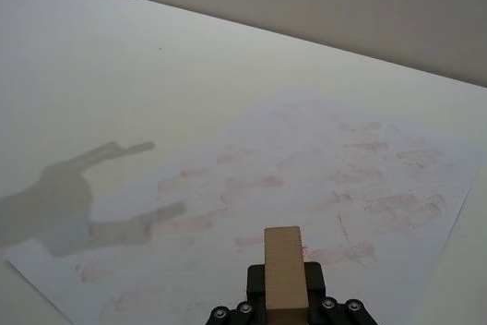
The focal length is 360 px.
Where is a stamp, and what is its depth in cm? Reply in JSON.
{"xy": [283, 272], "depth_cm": 16.1}
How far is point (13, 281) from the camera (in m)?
0.21
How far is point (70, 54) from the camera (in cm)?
45.5
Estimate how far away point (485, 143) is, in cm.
32.9
